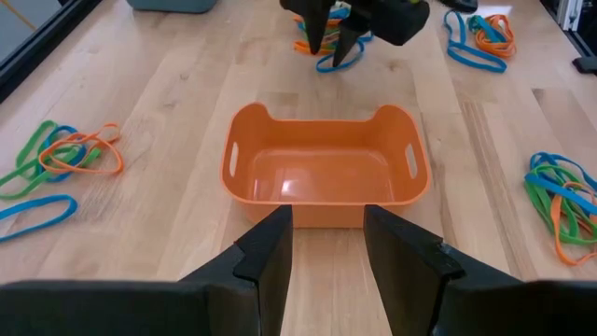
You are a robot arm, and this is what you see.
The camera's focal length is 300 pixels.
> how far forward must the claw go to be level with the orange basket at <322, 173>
173 millimetres
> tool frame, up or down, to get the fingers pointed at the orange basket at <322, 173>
down
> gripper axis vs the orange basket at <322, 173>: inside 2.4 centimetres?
no
